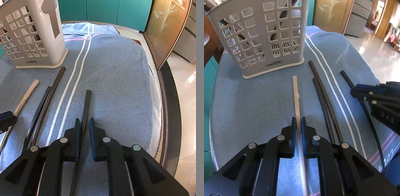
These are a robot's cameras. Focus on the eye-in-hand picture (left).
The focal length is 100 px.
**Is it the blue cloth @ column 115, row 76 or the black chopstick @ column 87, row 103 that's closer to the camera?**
The black chopstick, it seems.

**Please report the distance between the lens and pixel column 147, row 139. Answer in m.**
Estimated at 0.122 metres.

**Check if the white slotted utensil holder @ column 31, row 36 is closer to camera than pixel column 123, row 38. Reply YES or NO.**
YES

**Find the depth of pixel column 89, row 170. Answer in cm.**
It's 10.2 centimetres away.

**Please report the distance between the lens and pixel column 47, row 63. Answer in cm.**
16.5 centimetres.

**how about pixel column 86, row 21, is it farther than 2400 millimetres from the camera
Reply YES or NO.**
NO

